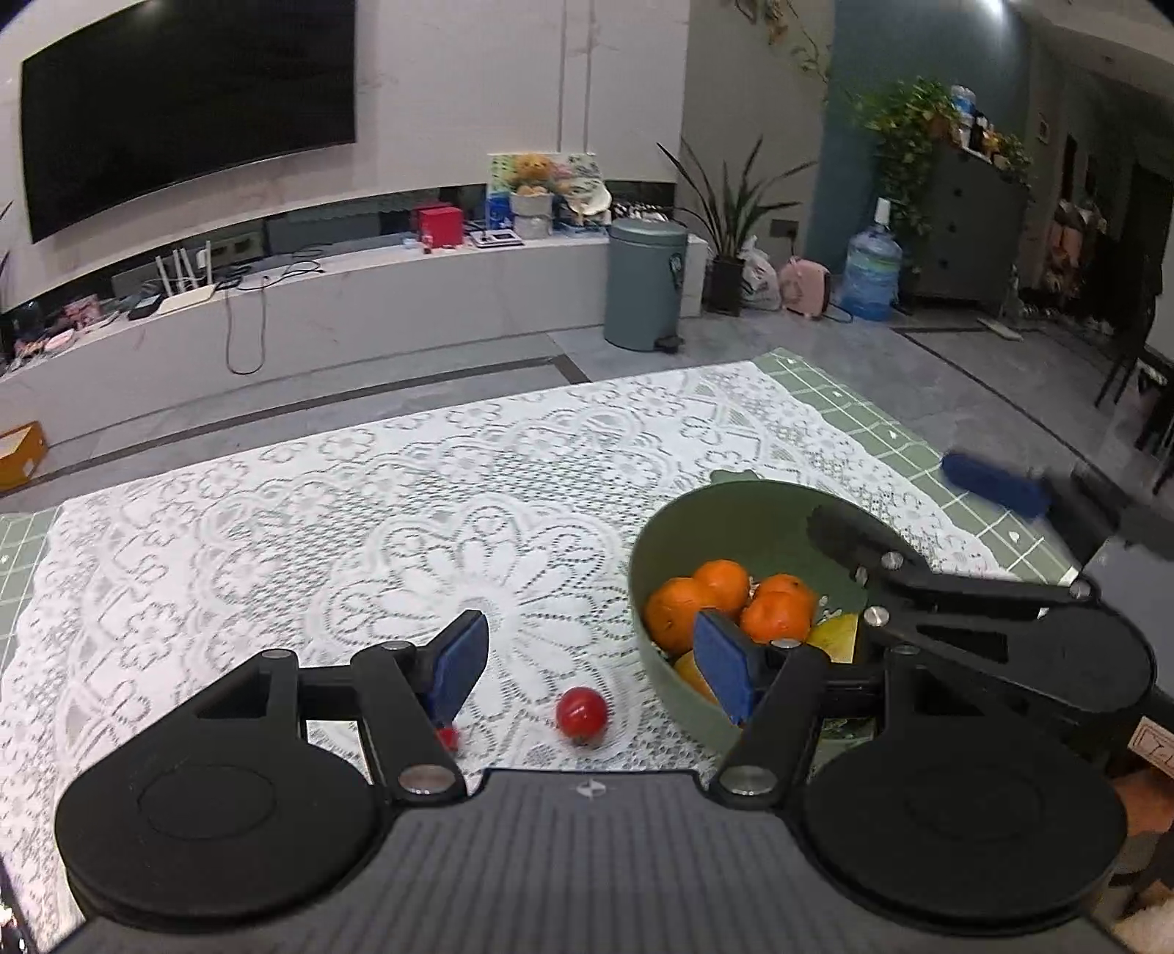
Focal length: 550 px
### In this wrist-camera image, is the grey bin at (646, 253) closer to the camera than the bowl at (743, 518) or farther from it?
farther

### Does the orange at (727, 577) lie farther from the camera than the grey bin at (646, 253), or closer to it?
closer

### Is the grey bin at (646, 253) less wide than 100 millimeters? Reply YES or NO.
NO

